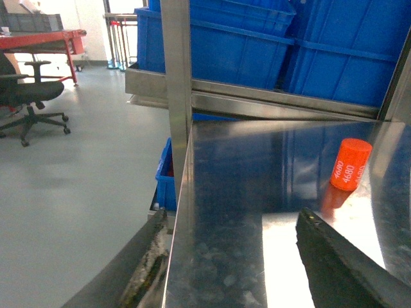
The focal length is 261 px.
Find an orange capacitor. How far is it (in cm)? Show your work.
Position in the image: (349, 165)
Edge pixels: (341, 189), (359, 138)
Span in pixels = sqrt((359 - 341)^2 + (189 - 138)^2) = 54 px
Physical span: about 9.4 cm
Distance = focal length * physical span / span in pixels = 261 * 9.4 / 54 = 45.4 cm
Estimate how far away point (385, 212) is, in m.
0.413
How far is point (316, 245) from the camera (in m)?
0.084
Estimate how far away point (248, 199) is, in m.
0.437
